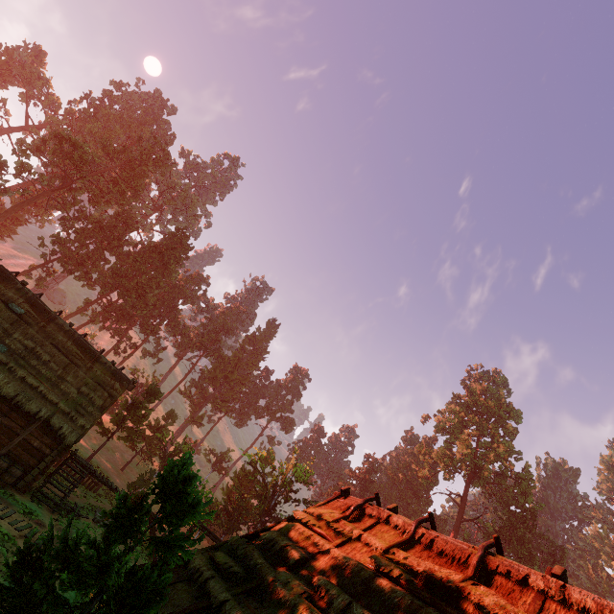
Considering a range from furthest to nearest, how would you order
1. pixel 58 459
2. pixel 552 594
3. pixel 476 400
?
pixel 476 400 > pixel 58 459 > pixel 552 594

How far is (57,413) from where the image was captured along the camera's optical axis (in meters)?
18.2

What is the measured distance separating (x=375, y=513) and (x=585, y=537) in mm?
93803

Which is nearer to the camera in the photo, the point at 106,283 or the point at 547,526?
the point at 106,283

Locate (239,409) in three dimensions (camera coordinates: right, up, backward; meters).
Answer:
(-14.00, -21.14, -63.53)

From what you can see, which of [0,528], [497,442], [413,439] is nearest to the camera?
[0,528]

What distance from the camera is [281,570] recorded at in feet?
22.6

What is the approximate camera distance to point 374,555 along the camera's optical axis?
7074mm

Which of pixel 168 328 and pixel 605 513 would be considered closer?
pixel 168 328

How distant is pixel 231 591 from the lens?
6359mm

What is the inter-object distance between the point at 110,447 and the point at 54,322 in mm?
28128

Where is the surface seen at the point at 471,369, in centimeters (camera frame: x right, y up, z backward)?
(3809, -1455, -7106)

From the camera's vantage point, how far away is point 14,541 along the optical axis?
40.4 feet

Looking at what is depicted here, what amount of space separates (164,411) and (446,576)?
264ft

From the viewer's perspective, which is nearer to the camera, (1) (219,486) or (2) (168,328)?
(2) (168,328)

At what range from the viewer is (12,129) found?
174 feet

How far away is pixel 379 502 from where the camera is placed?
32.6 ft

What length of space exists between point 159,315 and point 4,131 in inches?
1593

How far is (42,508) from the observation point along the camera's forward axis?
16922mm

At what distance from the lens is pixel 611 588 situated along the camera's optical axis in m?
61.2

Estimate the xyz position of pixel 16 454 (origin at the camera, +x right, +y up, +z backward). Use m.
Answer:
(-16.11, -8.18, -17.05)

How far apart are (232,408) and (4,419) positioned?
48.3 meters

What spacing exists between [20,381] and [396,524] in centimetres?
2118
